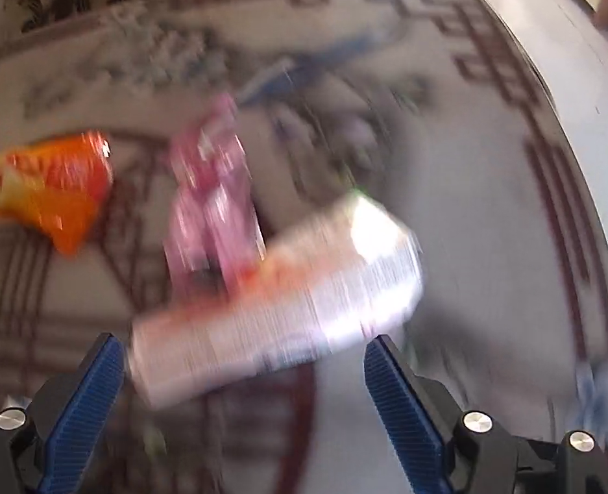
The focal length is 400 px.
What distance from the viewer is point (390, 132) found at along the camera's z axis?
29.4cm

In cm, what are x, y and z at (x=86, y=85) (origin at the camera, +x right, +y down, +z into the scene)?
(-22.1, -17.0, 34.5)

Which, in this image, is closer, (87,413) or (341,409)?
(87,413)

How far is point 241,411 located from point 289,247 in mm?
98

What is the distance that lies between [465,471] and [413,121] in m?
0.28

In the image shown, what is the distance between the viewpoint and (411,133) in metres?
0.29

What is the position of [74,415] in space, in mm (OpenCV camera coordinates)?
(-51, 40, 75)

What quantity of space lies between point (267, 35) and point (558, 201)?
0.995ft

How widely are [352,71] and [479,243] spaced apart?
7.21 inches

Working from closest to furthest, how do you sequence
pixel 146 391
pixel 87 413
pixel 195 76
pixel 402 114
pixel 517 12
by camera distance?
pixel 87 413 → pixel 146 391 → pixel 402 114 → pixel 195 76 → pixel 517 12

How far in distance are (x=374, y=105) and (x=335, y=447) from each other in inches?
9.85

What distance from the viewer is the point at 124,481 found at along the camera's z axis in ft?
0.64

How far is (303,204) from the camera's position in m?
0.27

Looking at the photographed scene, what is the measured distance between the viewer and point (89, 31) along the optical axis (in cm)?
39.4

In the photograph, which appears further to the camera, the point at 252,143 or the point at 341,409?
the point at 252,143

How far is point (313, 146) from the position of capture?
0.954ft

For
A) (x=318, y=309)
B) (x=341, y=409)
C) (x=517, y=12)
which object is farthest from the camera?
(x=517, y=12)

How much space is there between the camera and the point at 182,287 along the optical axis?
198 mm

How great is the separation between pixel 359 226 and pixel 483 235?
9.8 centimetres

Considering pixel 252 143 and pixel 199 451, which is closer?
pixel 199 451

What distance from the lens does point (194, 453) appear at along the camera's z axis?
204 millimetres

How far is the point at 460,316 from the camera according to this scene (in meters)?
0.23

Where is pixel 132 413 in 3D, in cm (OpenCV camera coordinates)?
(-10.2, 10.4, 21.4)
